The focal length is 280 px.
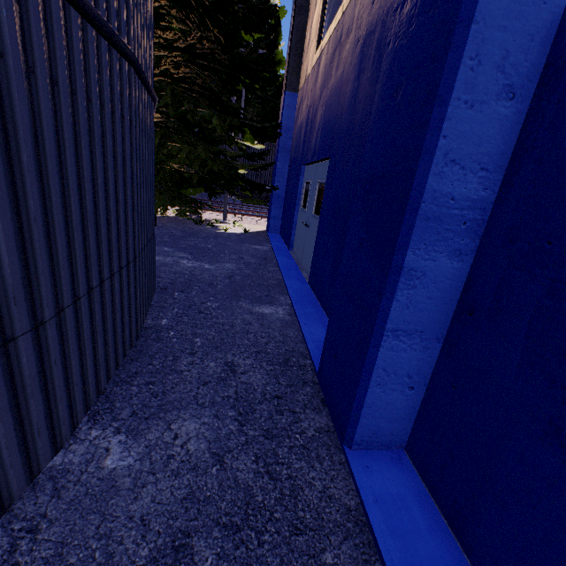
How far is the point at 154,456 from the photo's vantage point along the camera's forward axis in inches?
78.7

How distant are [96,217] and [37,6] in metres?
1.16

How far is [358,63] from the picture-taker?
165 inches

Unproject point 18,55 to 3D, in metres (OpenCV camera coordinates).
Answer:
(-1.22, -1.05, 1.31)

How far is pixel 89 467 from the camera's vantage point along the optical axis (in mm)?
1870

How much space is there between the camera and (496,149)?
1.57 meters

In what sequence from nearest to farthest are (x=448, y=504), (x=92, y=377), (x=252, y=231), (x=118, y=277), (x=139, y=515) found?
(x=139, y=515) < (x=448, y=504) < (x=92, y=377) < (x=118, y=277) < (x=252, y=231)

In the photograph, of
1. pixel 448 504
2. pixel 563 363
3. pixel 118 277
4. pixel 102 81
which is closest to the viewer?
pixel 563 363

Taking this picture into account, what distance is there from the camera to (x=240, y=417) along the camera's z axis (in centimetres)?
243

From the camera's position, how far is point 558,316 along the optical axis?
4.20 ft

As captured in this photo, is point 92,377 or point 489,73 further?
point 92,377

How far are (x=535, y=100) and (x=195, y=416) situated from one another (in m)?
3.06

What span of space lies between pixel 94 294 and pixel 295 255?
6401 millimetres

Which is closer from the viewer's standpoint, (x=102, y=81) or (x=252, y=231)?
(x=102, y=81)

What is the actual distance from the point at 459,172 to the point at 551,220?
0.50 metres

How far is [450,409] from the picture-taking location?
1.85 meters

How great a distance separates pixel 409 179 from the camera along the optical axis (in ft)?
5.50

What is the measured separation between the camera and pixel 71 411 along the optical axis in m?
2.03

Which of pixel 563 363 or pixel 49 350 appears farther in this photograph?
pixel 49 350

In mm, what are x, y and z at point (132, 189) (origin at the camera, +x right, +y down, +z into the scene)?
(-1469, -909, 2758)

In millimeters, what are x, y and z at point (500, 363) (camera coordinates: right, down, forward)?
(1179, 435, 1537)

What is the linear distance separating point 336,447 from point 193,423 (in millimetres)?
1179

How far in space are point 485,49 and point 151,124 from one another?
3.66 meters
